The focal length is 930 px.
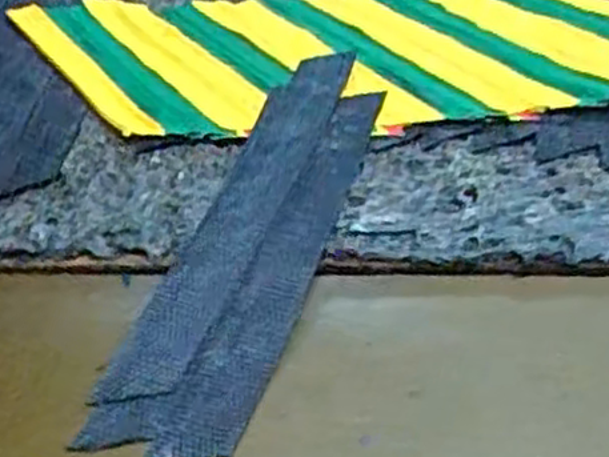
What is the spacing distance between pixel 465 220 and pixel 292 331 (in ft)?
0.28

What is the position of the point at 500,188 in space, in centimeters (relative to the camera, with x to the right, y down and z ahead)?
(7.8, -1.6, 38.1)

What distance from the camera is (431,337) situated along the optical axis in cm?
32.1

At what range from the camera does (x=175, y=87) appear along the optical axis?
46.2 centimetres

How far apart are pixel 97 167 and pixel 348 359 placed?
156 millimetres

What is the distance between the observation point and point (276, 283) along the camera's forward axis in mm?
348

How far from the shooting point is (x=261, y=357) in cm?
32.1

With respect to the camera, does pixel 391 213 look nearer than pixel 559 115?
Yes

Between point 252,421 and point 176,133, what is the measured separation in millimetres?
166

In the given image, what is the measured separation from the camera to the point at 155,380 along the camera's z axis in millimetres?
311

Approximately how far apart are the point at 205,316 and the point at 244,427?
2.17 inches

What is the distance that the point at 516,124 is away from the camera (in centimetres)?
41.1

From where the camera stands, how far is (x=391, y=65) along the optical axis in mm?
462

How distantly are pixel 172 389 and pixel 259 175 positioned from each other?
11.5 centimetres

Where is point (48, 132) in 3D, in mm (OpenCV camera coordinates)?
(-119, -44, 434)

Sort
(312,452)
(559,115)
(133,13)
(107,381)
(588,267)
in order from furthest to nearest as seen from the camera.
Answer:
(133,13), (559,115), (588,267), (107,381), (312,452)

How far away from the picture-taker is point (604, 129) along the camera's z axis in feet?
1.33

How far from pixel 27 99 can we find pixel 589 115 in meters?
0.27

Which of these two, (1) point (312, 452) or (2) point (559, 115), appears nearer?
(1) point (312, 452)

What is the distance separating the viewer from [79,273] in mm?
360

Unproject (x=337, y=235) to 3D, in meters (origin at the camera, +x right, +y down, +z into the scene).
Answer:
(0.013, 0.003, 0.363)

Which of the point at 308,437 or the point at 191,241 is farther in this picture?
the point at 191,241

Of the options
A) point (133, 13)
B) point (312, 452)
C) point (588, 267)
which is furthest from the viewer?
point (133, 13)
